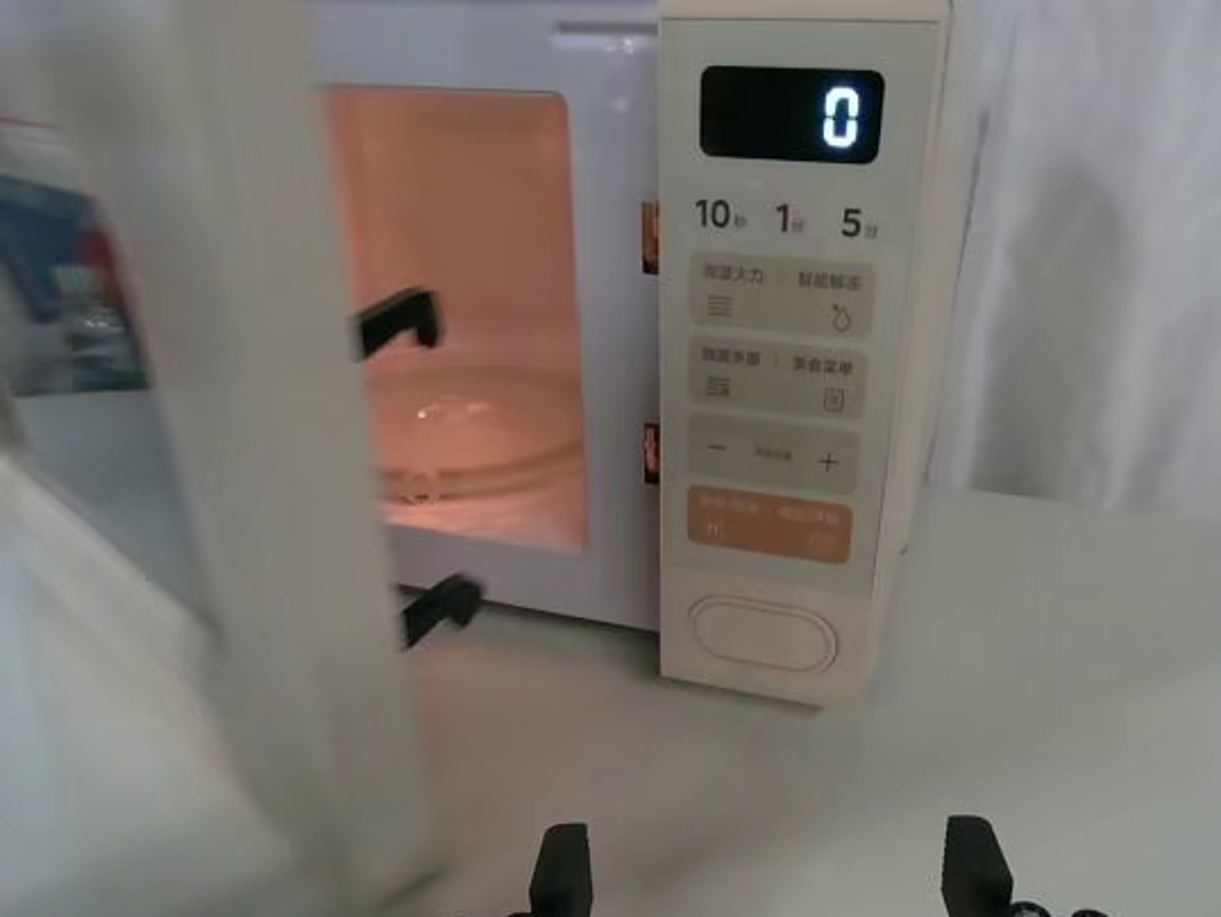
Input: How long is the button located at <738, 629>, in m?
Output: approximately 0.056m
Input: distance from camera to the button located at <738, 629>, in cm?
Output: approximately 34.0cm
